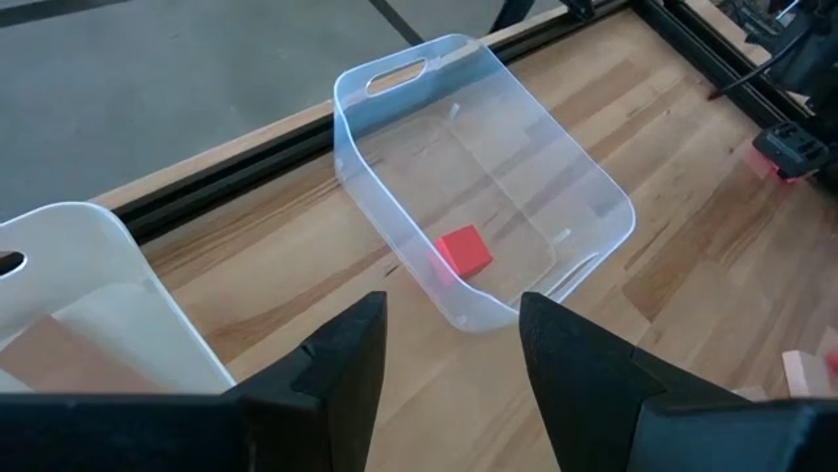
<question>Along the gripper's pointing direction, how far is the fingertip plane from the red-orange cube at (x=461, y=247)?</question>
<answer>18.5 centimeters</answer>
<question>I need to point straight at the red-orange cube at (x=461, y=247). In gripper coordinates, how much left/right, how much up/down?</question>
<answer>right: 1.7 centimeters, down: 5.2 centimeters</answer>
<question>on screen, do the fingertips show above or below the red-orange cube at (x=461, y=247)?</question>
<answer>below</answer>
